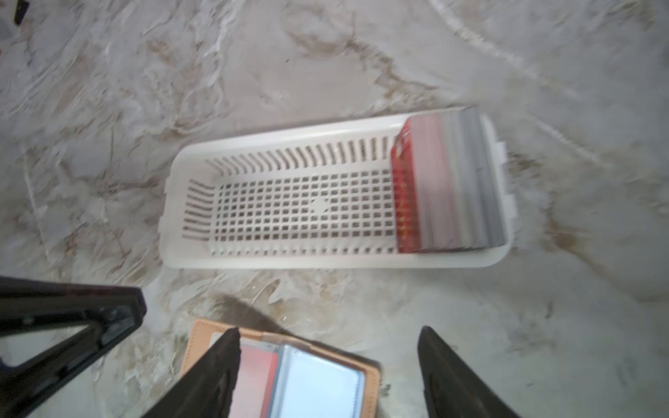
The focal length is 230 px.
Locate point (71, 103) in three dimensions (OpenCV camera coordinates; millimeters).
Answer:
(-383, -144, 347)

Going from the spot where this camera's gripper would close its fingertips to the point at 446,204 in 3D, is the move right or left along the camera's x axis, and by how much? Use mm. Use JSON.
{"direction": "right", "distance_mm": 71}

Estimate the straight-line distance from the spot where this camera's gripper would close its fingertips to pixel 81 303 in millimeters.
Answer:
103

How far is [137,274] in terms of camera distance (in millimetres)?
254

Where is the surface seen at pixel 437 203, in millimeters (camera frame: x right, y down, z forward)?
(67, -3, 145)

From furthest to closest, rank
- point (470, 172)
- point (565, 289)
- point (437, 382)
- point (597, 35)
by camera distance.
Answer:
point (597, 35)
point (565, 289)
point (470, 172)
point (437, 382)

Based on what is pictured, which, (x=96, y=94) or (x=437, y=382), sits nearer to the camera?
(x=437, y=382)

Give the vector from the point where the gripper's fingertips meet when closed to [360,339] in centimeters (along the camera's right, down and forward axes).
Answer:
(2.4, 4.8, 9.5)

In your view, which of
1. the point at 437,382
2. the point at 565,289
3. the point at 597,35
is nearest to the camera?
the point at 437,382

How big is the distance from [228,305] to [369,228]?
0.149 metres

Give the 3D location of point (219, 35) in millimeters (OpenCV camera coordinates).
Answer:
(-144, -211, 306)

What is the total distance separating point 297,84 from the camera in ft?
0.852

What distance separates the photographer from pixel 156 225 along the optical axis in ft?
0.861

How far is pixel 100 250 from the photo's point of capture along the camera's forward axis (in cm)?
27.3

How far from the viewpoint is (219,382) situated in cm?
7.8

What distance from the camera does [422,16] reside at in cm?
24.2

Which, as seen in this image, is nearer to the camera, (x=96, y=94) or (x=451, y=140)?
(x=451, y=140)

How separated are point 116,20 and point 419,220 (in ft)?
1.750

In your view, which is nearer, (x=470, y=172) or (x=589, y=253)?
(x=470, y=172)

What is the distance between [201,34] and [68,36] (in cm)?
27.9

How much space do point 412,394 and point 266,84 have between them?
31.0cm

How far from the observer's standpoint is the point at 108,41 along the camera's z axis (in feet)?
1.185

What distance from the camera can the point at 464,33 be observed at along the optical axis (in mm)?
227

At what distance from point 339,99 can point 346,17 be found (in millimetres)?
97

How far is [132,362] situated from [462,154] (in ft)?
1.113

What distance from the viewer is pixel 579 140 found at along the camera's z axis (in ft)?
0.605

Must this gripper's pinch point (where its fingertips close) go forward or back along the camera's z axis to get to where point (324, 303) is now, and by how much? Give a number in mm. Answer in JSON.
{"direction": "forward", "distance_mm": 107}
